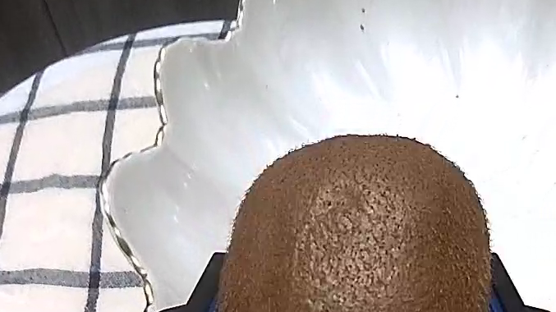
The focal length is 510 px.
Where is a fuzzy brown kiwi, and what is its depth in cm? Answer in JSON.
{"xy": [355, 286], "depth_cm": 8.4}
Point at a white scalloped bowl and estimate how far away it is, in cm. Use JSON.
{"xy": [442, 35], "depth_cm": 26.6}
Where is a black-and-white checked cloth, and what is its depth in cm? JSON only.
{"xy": [15, 199], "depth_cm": 22.1}
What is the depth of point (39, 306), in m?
0.18
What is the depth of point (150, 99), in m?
0.27
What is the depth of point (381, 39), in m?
0.26
